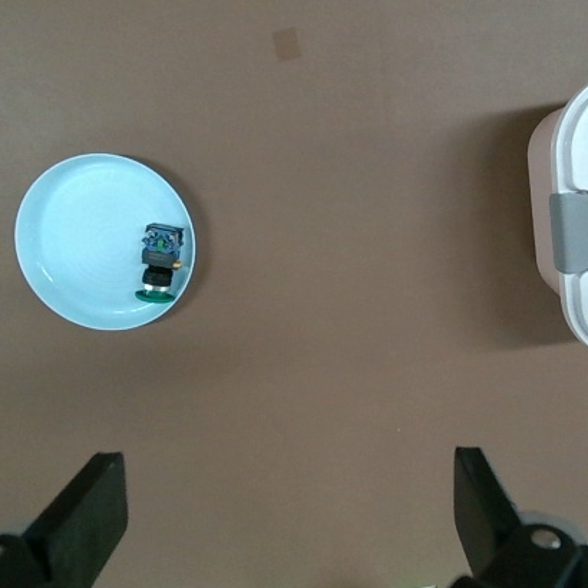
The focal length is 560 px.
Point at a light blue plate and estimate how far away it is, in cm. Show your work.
Position in the image: (86, 211)
Endpoints: (16, 241), (194, 241)
Apparent size = 194 - 16 = 178 px
True size ≈ 18.5 cm
Distance from the camera = focal length · true size / apparent size = 560 · 18.5 / 178 = 58.2 cm
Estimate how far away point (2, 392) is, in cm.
62.1
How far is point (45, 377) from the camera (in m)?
0.618
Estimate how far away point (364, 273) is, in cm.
59.8
